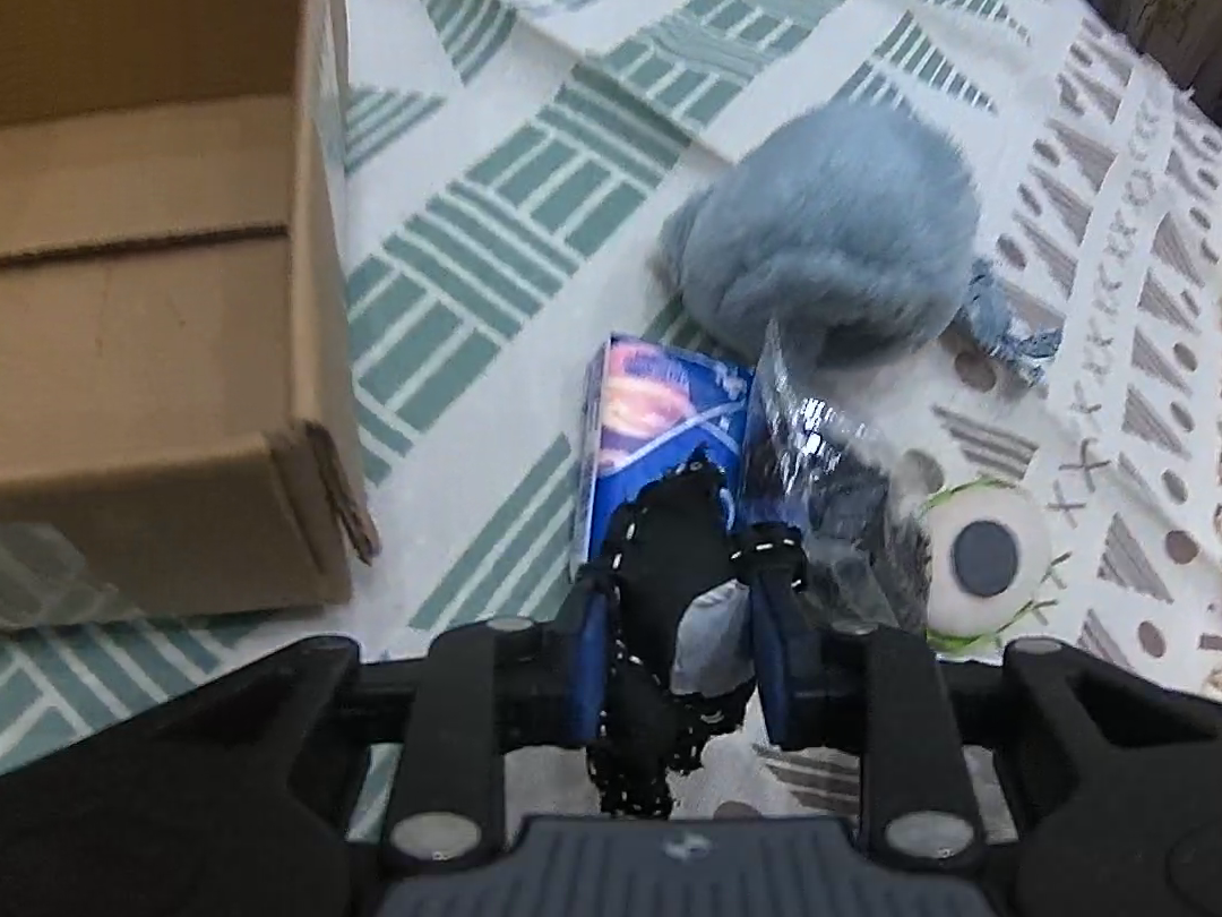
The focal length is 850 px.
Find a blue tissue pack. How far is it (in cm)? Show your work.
Pixel: (657, 406)
Edges: (582, 447), (739, 468)
Apparent size = √((739 - 582)² + (468 - 447)²) = 158 px
Real size ≈ 4.4 cm
Distance = focal length · real size / apparent size = 850 · 4.4 / 158 = 23.7 cm
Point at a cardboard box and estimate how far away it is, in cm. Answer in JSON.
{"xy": [72, 382], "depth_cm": 19.9}
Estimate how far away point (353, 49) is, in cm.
29.1
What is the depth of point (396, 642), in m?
0.200
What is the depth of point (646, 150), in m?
0.307
